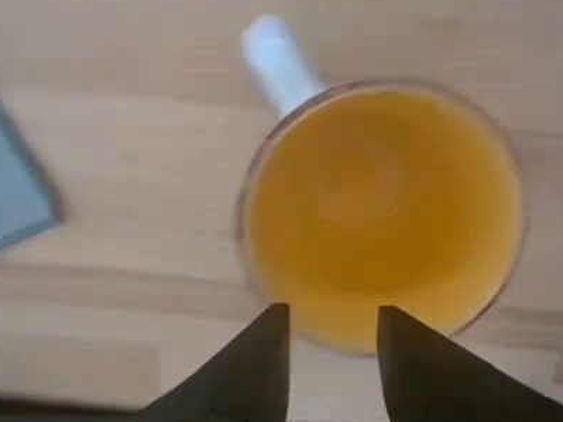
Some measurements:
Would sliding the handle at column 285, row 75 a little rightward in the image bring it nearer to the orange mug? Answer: yes
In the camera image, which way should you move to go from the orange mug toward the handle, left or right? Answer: left
